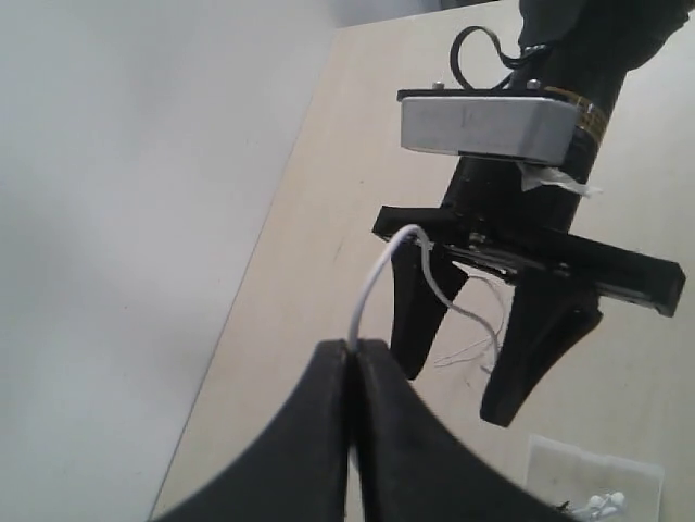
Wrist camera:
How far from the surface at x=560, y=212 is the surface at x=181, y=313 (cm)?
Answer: 53.7
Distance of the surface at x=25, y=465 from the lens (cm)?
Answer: 50.6
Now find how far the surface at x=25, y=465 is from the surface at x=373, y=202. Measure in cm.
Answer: 48.7
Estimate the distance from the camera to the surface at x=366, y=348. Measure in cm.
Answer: 11.1
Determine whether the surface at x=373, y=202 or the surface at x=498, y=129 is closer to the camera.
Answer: surface at x=498, y=129
